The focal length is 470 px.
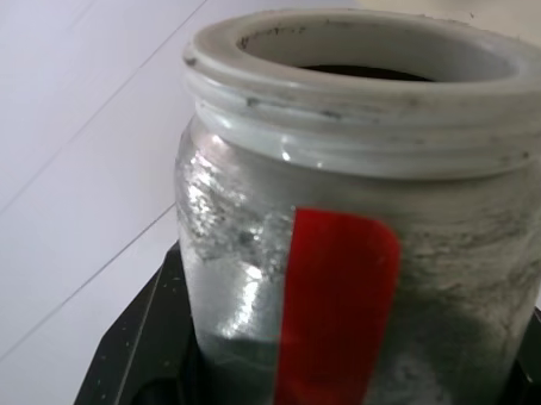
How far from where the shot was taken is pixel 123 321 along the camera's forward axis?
6.6 centimetres

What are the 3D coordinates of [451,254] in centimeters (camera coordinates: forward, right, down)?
(5.4, 2.1, 0.6)

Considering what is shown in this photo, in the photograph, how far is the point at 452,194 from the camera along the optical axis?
0.179 feet

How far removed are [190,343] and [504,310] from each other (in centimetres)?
4.0

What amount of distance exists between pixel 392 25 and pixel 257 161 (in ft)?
0.098

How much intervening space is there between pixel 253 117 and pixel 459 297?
0.105ft

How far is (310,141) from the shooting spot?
0.053 m

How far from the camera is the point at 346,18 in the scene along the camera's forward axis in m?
0.067

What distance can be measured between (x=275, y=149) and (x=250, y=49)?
17 millimetres

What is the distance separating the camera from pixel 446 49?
6.5 cm

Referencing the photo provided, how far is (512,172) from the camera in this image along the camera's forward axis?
0.057m

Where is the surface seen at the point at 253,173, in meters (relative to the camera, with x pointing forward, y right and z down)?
(0.055, -0.002, -0.003)

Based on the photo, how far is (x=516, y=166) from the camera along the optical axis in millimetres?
56

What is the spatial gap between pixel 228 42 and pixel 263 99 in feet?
0.056

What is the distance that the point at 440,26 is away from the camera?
0.065 m

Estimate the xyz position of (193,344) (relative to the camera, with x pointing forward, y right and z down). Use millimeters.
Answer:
(62, -10, 19)

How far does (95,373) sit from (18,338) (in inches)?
38.49

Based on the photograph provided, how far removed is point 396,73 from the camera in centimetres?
7.0
